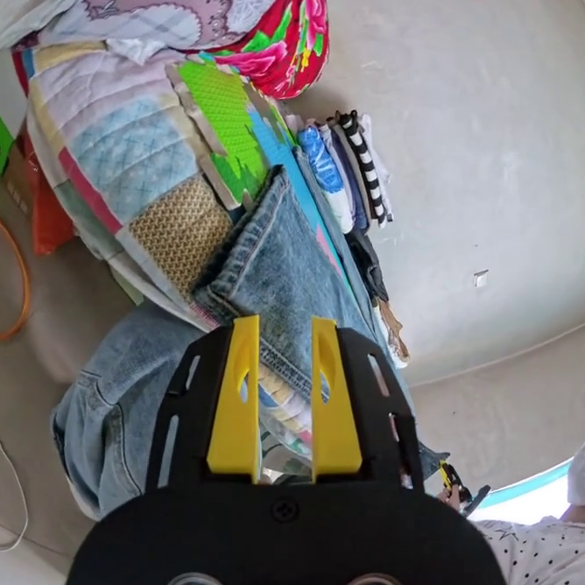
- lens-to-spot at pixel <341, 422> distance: 2.7 inches
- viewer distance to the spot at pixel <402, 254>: 54.9 inches
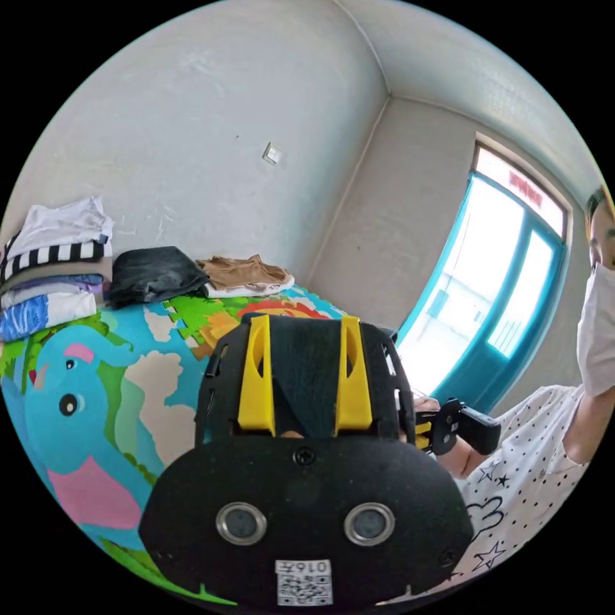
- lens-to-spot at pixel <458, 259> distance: 62.4 inches
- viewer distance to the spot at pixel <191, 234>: 30.1 inches
